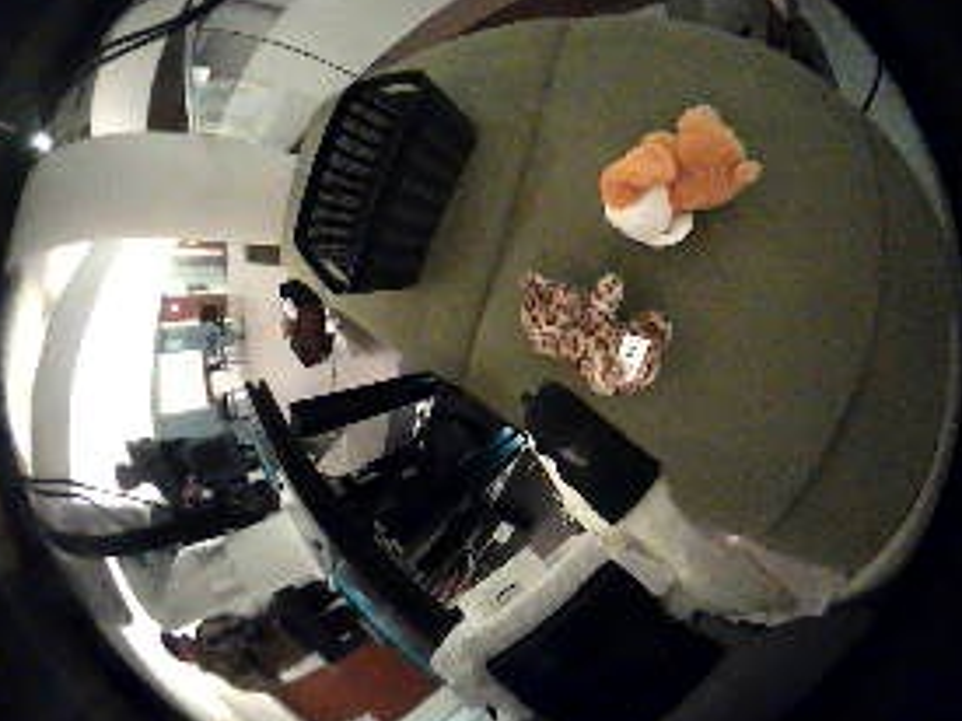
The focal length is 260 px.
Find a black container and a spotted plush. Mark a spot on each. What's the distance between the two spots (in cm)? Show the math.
Black container: at (376, 155), depth ≈ 50.5 cm
Spotted plush: at (568, 323), depth ≈ 25.9 cm
Gap in the image plane ≈ 51.4 cm
Depth gap = 50.5 − 25.9 = 24.6 cm
Distance = √(gap in the image plane² + depth gap²) = √(51.4² + 24.6²) = 57.0 cm
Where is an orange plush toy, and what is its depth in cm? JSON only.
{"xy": [694, 169], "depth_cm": 16.2}
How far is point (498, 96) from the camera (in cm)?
35.2
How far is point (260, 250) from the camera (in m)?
1.79
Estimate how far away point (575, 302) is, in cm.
25.6
